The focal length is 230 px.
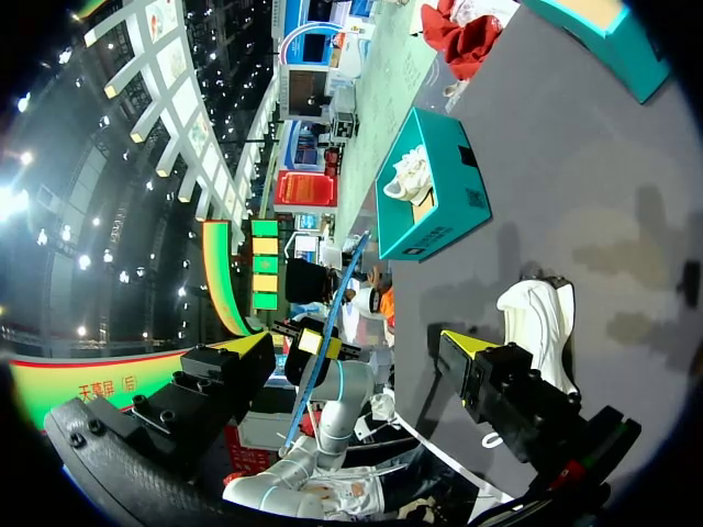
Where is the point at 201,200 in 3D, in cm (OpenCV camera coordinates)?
(-521.5, -176.1, 645.0)

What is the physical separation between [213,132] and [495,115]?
8867 millimetres

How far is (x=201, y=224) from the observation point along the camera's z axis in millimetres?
6550

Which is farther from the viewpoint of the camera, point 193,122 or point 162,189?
point 193,122

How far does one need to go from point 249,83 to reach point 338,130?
5229 millimetres

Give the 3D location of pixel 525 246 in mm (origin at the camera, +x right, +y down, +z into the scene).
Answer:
(301, -11, 335)

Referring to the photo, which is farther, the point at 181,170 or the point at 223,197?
the point at 223,197

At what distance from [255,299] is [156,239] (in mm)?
3923

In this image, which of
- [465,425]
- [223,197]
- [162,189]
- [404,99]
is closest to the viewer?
[465,425]

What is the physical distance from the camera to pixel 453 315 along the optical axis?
55.2 cm

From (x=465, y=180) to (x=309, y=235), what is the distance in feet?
24.82

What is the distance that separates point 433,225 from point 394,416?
6.356 ft

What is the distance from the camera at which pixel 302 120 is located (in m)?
6.87

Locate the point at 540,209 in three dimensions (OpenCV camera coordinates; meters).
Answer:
(0.310, -0.073, 0.296)

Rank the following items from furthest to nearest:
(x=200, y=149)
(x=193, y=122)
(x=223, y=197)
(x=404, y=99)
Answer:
(x=223, y=197)
(x=200, y=149)
(x=193, y=122)
(x=404, y=99)

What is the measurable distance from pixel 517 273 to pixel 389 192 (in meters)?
0.49

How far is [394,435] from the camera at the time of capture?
163.1 cm

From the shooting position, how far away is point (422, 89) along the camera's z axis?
2.27 metres

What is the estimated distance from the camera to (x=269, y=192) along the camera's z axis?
8156 millimetres

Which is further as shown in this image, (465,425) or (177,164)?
(177,164)

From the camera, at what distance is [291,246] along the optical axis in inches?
306.79

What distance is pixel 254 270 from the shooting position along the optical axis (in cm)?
751.5

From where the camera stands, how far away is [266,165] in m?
8.21
